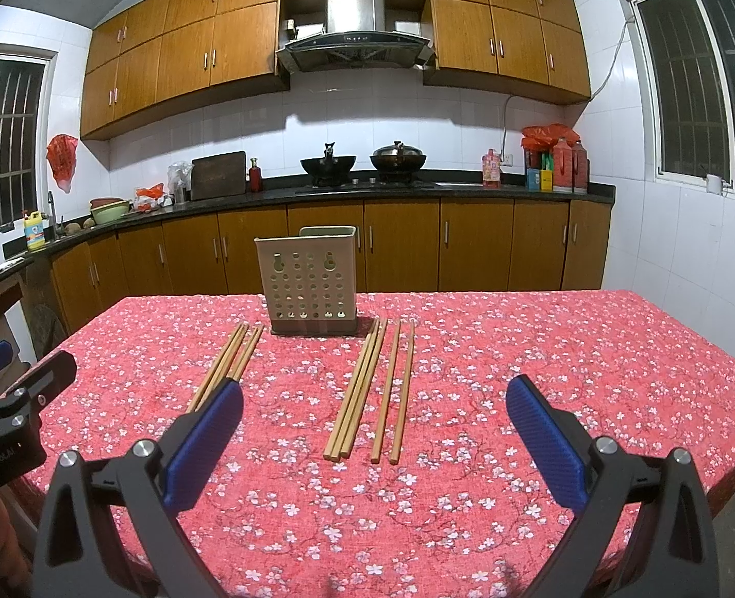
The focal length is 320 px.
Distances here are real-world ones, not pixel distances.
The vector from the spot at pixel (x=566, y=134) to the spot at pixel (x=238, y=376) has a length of 231.1cm.
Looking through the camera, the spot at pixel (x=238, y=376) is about 35.1cm away.
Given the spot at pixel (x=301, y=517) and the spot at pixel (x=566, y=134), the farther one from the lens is the spot at pixel (x=566, y=134).
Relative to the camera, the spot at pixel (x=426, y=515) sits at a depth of 18.9cm.
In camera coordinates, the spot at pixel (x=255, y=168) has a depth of 184.1cm.
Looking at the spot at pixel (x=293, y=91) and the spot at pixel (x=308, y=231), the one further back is the spot at pixel (x=293, y=91).
